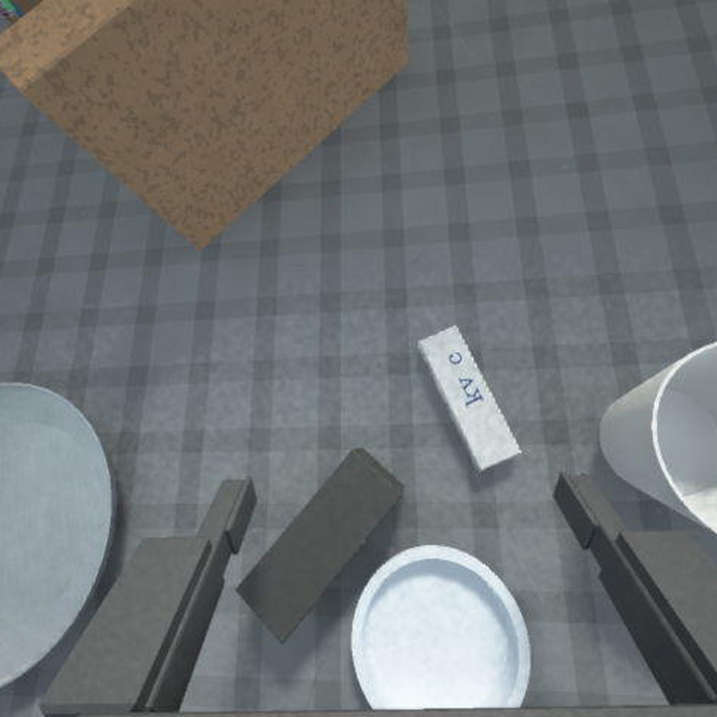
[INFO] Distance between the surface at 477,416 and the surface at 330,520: 3.1 inches
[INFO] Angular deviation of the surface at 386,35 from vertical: 0°
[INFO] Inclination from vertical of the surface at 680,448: 90°
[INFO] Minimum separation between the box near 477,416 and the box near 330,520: 1.4 inches
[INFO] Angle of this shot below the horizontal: 74°
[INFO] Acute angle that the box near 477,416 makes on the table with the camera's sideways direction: 68°
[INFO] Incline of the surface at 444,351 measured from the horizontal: 0°
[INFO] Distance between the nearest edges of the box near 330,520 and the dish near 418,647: 0.5 inches
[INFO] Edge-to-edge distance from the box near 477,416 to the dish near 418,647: 1.4 inches
